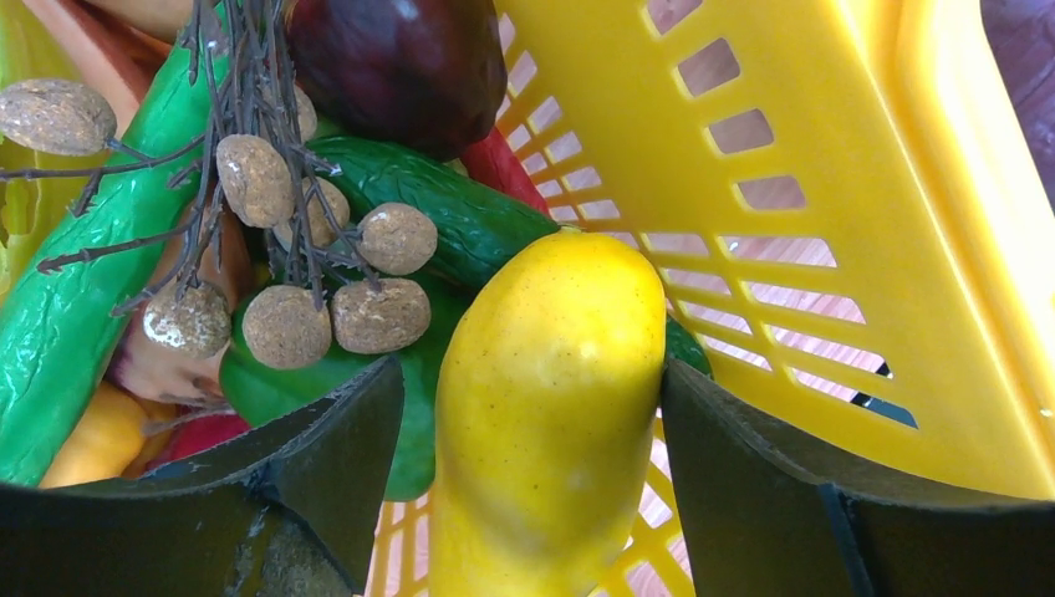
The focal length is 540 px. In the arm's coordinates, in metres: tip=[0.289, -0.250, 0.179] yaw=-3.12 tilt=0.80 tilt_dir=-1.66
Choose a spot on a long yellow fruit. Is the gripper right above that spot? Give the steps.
Long yellow fruit: at (548, 412)
Where the gripper would land: (532, 366)
Offset right in the image ≈ 0.001 m
Offset up in the image ≈ -0.005 m
Image right, in the arm's axes = (cos(yaw), sin(yaw)) = (cos(-3.12), sin(-3.12)) = (-1.000, -0.022)
Image up, in the arm's axes = (-sin(yaw), cos(yaw)) = (0.022, -1.000)
Move = offset right × image right + offset up × image up = 0.001 × (-1.000, -0.022) + (-0.005) × (0.022, -1.000) = (-0.001, 0.005) m
New position = tip + move = (0.289, -0.250) + (-0.001, 0.005) = (0.288, -0.245) m
Length of the move = √((-0.001)² + 0.005²) = 0.005 m
Lined up (within 0.02 m)? 0.005 < 0.02, so yes
